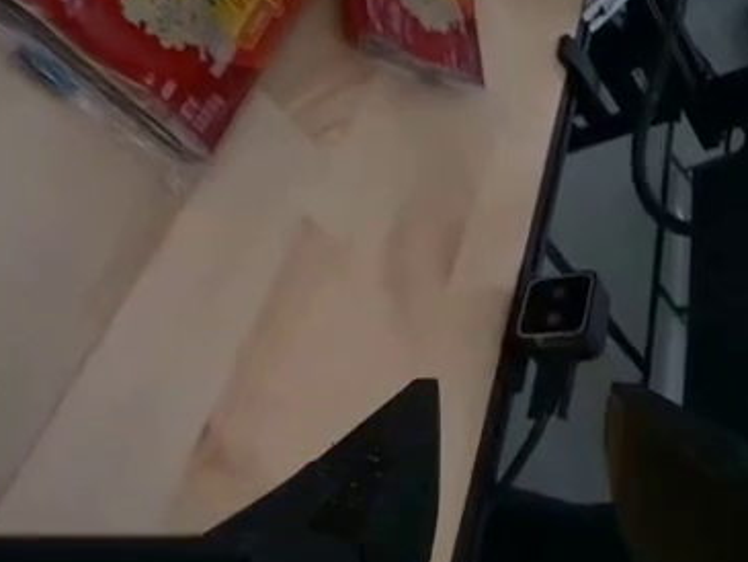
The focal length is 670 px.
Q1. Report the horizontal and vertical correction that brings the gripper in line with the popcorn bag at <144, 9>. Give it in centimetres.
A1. 12.8cm to the left and 7.1cm up in the tool frame.

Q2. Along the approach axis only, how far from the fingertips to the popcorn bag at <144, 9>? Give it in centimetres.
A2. 16.1cm ahead.

